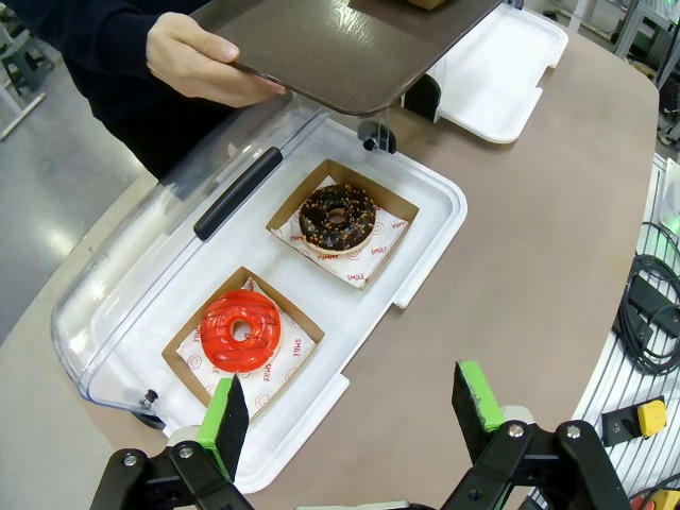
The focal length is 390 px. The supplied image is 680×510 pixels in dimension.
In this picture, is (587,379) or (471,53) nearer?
(587,379)

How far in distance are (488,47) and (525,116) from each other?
0.712ft

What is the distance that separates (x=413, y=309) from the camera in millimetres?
445

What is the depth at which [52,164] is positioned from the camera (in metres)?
1.764

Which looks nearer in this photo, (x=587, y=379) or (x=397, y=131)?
(x=587, y=379)

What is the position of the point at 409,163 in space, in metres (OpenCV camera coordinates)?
(0.093, -0.130, 0.497)

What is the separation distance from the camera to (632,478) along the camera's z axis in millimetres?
439

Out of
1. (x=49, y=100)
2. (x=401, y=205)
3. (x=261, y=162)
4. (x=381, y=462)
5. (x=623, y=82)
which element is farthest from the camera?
(x=49, y=100)

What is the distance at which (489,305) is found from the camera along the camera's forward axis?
0.443 metres

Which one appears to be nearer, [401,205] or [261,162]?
[261,162]

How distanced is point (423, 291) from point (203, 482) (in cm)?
39.4

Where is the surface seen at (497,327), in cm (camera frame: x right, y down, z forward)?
(18.9, 8.0, 43.1)

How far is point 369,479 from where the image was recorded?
0.369 metres

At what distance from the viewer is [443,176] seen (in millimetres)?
485

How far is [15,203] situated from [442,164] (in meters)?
2.366

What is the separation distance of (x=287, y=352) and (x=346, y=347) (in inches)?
2.65

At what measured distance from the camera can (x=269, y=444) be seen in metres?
0.380

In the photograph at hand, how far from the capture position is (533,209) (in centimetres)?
49.3

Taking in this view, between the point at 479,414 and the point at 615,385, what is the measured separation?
2.041 feet

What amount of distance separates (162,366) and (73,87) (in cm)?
271.8

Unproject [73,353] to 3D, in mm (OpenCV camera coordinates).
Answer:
(-226, 79, 266)

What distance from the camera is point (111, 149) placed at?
5.790 ft

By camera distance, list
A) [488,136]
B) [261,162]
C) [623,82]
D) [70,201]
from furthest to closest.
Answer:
1. [70,201]
2. [623,82]
3. [488,136]
4. [261,162]
